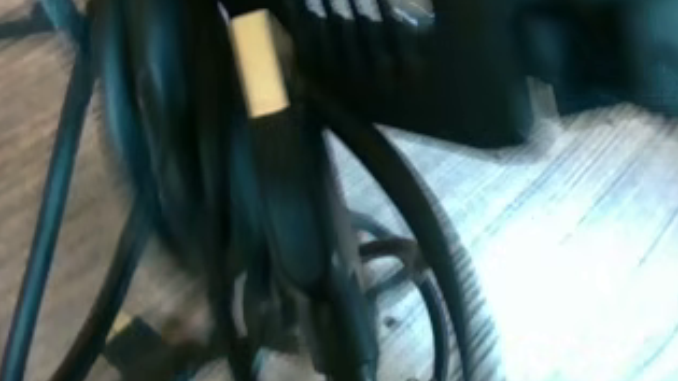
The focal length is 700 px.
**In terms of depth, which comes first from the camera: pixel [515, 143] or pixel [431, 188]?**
pixel [515, 143]

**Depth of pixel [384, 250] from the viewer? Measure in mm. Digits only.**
271

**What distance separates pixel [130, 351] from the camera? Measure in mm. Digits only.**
218

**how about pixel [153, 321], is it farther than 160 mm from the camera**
Yes

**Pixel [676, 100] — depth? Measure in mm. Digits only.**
80

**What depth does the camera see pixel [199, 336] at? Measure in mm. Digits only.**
232

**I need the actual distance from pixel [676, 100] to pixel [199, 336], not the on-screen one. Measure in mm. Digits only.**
184

